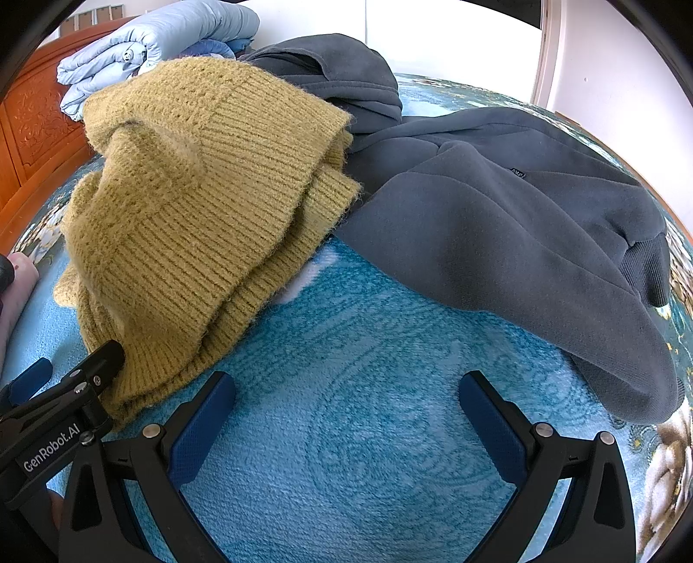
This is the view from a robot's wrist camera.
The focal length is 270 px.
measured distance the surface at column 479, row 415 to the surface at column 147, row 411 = 17.2 cm
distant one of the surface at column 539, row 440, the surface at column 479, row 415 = the surface at column 479, row 415
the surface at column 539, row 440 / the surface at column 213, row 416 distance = 11.6 cm
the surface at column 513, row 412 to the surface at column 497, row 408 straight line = 0.6 cm
